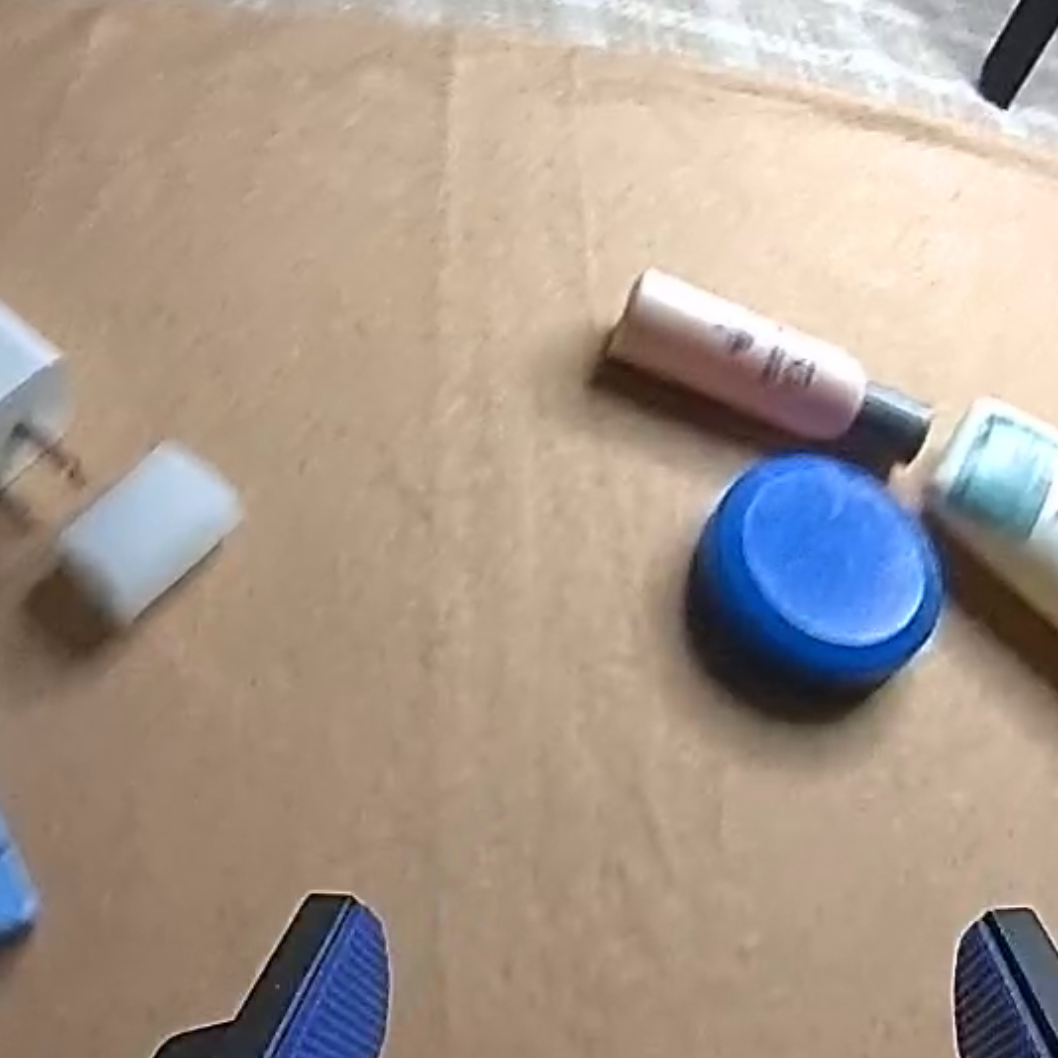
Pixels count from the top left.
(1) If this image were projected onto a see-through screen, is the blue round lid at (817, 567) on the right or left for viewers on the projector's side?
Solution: Right
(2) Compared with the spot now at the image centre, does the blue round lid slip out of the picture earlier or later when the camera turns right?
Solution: Later
